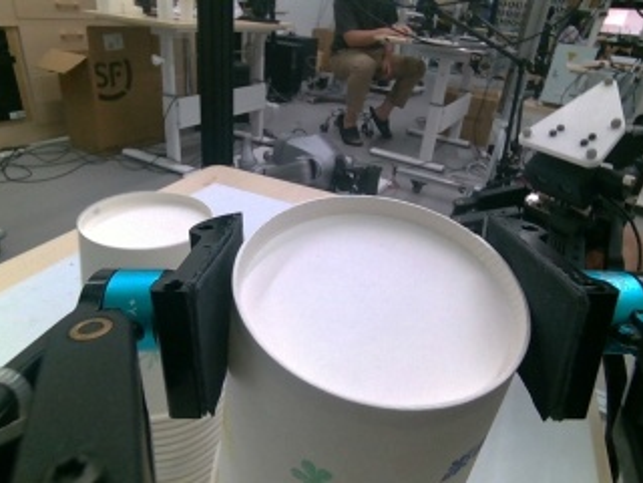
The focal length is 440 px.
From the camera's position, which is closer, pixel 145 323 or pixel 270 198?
pixel 145 323

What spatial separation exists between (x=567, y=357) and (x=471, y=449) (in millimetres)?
23

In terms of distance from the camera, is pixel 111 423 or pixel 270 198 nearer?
pixel 111 423

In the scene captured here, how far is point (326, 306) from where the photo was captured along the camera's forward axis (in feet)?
0.275

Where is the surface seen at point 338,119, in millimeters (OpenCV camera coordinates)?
(128, -915, 3282)

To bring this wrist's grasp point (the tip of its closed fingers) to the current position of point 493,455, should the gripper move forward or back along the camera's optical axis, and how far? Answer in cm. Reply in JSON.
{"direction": "forward", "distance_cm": 18.8}

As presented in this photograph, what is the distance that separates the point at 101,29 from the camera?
212.1 centimetres

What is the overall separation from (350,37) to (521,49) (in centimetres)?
165.6

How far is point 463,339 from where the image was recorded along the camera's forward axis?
0.081 m

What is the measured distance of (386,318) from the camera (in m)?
0.083

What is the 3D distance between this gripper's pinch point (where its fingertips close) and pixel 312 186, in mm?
1995

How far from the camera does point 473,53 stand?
1420 millimetres

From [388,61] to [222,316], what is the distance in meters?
3.293

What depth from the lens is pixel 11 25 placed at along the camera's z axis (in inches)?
84.20

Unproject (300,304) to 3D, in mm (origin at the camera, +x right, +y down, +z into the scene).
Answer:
(-4, 12, 83)

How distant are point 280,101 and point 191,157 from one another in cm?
172.0

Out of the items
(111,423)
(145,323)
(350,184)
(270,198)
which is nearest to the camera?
(111,423)

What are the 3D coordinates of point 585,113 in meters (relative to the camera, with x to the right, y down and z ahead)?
(0.160, -0.077, 0.261)

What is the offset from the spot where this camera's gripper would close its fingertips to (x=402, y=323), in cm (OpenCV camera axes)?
(0.5, 0.8, -3.1)

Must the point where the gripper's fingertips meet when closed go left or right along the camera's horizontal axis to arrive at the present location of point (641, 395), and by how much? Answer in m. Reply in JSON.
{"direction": "right", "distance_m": 0.039}

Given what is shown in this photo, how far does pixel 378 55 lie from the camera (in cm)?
294.1

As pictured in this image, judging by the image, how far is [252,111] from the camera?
2.919 metres

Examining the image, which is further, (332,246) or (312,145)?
(312,145)

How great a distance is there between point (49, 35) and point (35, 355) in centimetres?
286.0

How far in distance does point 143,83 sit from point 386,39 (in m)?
1.523

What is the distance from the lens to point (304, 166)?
2024 mm

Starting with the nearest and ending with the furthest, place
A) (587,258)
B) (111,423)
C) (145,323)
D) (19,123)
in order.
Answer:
(111,423)
(145,323)
(587,258)
(19,123)
